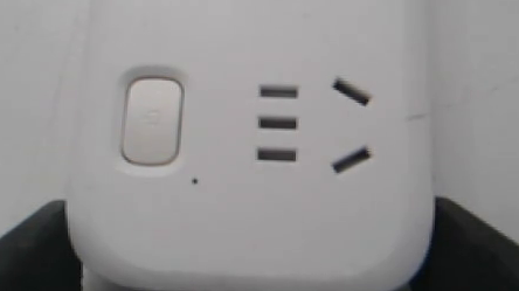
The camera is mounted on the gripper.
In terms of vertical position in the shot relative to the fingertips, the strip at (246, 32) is further up.
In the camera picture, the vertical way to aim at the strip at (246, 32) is up.
